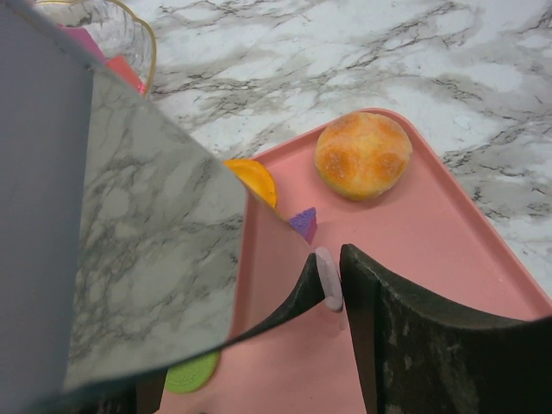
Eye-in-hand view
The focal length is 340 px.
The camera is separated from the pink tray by 0.23 metres.
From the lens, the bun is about 0.22 metres away.
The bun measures 0.06 metres across.
